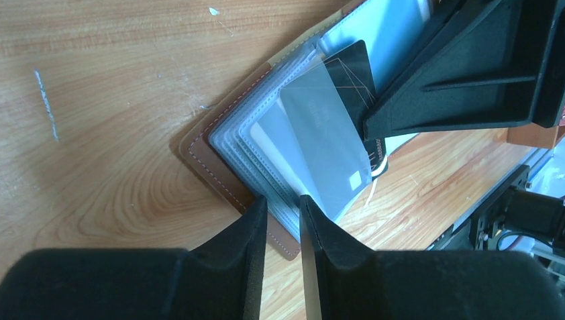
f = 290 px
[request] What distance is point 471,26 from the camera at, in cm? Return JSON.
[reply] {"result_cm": 12.6}
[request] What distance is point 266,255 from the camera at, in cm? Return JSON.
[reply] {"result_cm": 16.9}
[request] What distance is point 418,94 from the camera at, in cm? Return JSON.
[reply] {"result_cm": 14.9}
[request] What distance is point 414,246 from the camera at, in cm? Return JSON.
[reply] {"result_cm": 28.6}
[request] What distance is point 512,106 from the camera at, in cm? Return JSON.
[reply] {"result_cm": 14.8}
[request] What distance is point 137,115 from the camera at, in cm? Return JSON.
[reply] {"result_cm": 11.3}
